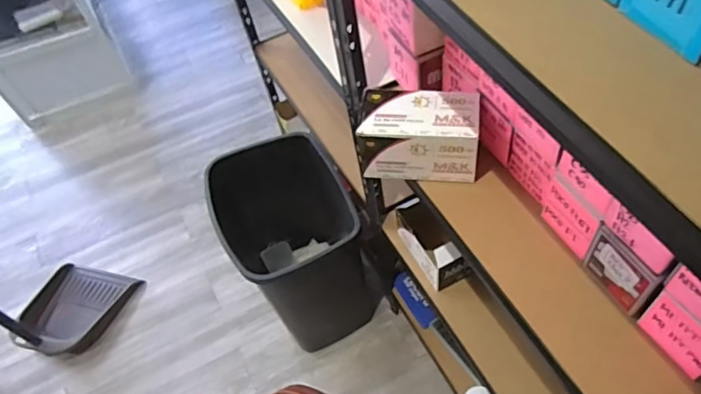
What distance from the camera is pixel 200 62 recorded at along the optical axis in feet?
7.879

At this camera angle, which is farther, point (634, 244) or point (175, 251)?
point (175, 251)

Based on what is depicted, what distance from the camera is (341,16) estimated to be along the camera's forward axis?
79.9 centimetres

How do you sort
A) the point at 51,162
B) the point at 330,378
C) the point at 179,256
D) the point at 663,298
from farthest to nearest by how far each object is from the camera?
the point at 51,162
the point at 179,256
the point at 330,378
the point at 663,298

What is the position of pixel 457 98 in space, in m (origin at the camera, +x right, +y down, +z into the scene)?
(0.162, -0.144, 0.768)

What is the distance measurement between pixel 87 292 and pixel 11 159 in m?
0.775

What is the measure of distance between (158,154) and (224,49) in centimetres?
62.0

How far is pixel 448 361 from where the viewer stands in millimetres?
1265

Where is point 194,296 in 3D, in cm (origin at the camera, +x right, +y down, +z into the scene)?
(-47.9, 32.0, 169.6)

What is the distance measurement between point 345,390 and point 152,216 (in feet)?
3.013

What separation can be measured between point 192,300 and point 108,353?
0.273m

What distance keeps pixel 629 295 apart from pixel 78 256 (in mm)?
1758

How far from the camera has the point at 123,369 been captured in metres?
1.596

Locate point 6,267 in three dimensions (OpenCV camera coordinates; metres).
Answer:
(-1.090, 0.239, 1.842)

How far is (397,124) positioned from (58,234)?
157.8 centimetres

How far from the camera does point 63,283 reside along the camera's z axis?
175.8 centimetres

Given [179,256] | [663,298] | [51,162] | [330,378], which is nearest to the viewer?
[663,298]

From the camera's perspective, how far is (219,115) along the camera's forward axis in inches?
86.23

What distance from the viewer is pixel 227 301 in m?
1.648

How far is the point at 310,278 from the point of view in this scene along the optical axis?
4.638 ft

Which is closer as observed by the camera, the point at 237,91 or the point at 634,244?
the point at 634,244

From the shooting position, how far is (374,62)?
102.4cm
